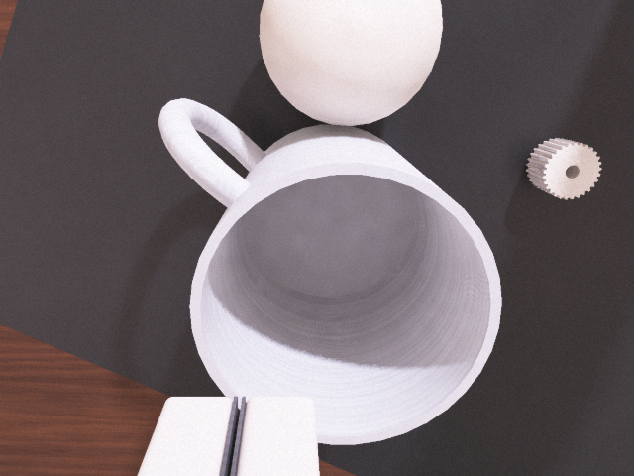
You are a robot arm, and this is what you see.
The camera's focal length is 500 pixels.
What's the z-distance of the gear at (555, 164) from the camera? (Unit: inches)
9 inches
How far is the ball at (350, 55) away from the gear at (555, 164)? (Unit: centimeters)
11 centimeters
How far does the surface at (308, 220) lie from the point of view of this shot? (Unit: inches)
9 inches
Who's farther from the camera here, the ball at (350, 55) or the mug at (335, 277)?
the mug
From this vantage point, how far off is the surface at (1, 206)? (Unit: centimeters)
24 centimeters
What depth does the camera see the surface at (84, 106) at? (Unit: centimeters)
22 centimeters
